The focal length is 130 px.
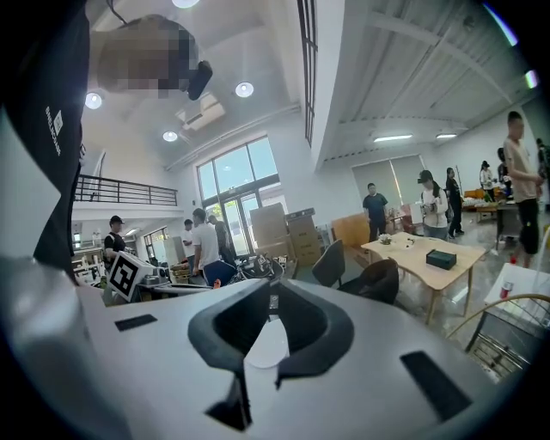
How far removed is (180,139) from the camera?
3.992 m

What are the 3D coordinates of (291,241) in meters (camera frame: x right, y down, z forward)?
(0.341, 0.565, 2.809)

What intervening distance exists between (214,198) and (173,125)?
3129mm

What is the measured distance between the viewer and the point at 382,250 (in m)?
1.278

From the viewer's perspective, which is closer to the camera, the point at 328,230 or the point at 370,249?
the point at 370,249

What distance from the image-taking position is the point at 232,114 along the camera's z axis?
12.183 feet

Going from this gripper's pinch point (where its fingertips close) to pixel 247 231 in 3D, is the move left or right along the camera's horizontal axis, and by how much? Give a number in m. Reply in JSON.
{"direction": "left", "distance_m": 1.072}

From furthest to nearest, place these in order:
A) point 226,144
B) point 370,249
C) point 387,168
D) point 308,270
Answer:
1. point 226,144
2. point 387,168
3. point 308,270
4. point 370,249

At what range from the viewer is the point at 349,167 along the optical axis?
12.065 feet

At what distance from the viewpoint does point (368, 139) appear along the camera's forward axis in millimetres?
2649

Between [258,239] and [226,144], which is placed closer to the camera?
[258,239]

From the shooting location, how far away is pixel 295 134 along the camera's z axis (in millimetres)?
4018

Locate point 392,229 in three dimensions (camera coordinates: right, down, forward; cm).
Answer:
(321.4, 37.8, 287.9)

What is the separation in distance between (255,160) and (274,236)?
10.482 ft

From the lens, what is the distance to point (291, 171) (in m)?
4.085

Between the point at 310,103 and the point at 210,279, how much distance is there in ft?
11.967

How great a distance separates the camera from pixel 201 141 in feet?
13.807

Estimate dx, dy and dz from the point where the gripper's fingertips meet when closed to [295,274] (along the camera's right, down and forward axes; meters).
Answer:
(0.175, 0.465, 0.981)

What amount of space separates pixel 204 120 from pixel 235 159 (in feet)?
6.068

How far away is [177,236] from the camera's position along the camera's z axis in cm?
488.7

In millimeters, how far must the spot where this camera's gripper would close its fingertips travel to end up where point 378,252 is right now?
1755

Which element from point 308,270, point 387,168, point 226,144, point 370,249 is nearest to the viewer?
point 370,249

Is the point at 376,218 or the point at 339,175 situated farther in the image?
the point at 339,175

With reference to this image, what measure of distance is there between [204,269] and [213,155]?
508.8cm

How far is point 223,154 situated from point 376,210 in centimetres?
567.2

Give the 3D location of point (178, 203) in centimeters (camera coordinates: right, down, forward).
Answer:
(-442.8, -59.0, 504.1)

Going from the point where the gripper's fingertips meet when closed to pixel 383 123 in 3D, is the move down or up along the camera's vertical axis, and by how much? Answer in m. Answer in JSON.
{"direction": "up", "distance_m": 1.922}
